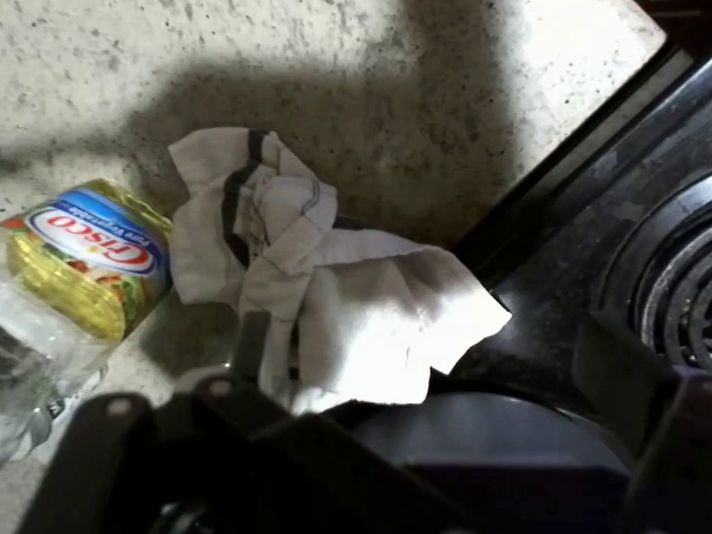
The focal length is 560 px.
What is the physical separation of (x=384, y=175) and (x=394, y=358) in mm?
128

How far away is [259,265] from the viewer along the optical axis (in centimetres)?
34.7

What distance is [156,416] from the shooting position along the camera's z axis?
0.111 m

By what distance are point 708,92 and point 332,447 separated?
0.308m

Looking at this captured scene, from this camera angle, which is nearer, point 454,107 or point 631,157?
point 631,157

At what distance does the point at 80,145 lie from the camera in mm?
412

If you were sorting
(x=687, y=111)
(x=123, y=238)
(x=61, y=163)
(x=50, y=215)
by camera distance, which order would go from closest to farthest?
(x=687, y=111)
(x=50, y=215)
(x=123, y=238)
(x=61, y=163)

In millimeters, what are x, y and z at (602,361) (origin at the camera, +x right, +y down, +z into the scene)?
(63, 24, 150)

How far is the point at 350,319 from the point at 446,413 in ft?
0.287

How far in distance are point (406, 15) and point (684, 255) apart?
215 millimetres

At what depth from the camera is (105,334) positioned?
324 mm

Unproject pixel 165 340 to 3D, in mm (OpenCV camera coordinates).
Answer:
(-162, 63, 470)

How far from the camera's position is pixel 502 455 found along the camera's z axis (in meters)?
0.329

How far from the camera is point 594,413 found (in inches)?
14.85

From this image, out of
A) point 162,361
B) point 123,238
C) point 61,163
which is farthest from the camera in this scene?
point 162,361

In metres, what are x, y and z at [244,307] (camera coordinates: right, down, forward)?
(-0.073, 0.026, 0.363)

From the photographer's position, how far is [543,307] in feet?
1.206

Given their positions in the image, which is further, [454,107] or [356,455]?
[454,107]

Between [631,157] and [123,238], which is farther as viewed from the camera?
[123,238]

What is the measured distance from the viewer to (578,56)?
1.146ft

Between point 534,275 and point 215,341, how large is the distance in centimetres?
25.6

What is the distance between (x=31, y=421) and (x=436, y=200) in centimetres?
27.7

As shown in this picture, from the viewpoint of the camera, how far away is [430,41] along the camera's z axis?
35.6cm
